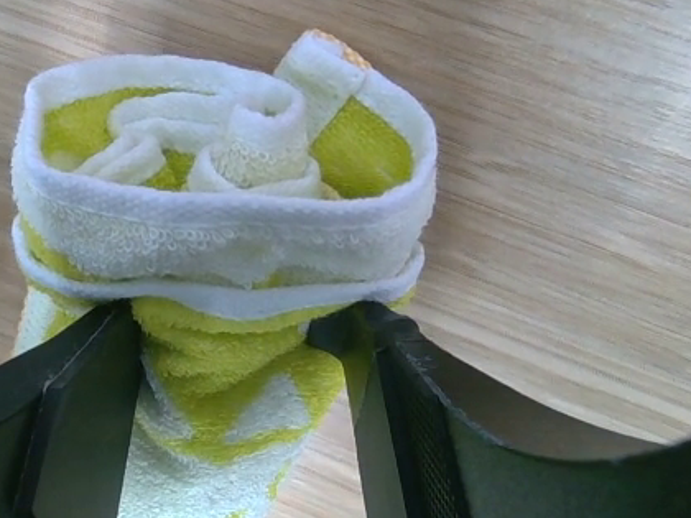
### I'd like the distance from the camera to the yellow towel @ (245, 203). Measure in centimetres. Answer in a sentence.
Along the camera's viewing axis, the yellow towel is 11 centimeters out.

